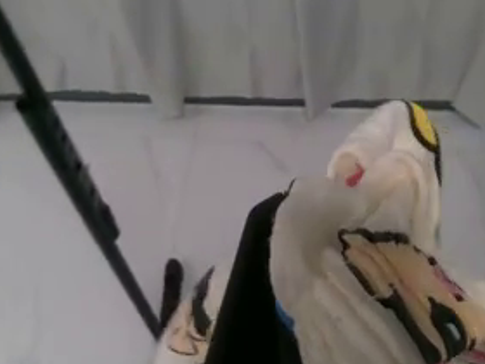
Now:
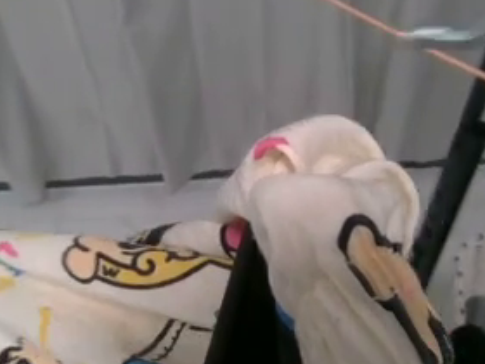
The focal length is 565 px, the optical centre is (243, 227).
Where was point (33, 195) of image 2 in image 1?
[172, 110]
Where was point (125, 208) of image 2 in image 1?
[262, 132]
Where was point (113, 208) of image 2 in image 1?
[249, 131]
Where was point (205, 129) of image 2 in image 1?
[355, 54]
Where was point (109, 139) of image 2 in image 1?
[253, 58]
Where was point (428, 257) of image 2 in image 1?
out of view
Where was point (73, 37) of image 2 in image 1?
out of view
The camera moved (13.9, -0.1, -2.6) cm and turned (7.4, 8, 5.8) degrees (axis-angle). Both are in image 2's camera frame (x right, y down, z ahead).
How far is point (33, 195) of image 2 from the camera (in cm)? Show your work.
Match in image 1: (172, 110)
Lens distortion: small
Without the rotation = (172, 110) rotated by (-7.4, -8, -5.8) degrees = (84, 194)
Parallax in x = 84 - 33 = 51 px
Pixels from centre = 84 - 243 = -159 px
Depth = (focal length * move right - pixels from centre * move ahead) / parallax = (565 * 13.9 - (-159) * (-2.6)) / 51 = (7853.5 - 413.4) / 51 = 7440.1 / 51 = 145.9 cm
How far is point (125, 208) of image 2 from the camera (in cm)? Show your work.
Match in image 1: (262, 132)
Lens distortion: small
Without the rotation = (262, 132) rotated by (-7.4, -8, -5.8) degrees = (177, 208)
Parallax in x = 177 - 125 = 52 px
Pixels from centre = 177 - 243 = -66 px
Depth = (focal length * move right - pixels from centre * move ahead) / parallax = (565 * 13.9 - (-66) * (-2.6)) / 52 = (7853.5 - 171.6) / 52 = 7681.9 / 52 = 147.7 cm
